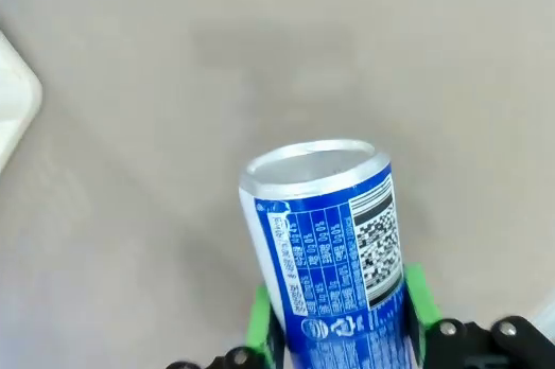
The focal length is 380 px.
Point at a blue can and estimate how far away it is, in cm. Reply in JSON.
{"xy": [317, 199], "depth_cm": 10.2}
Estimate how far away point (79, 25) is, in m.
0.169
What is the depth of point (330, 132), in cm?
20.7
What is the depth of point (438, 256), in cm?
23.8
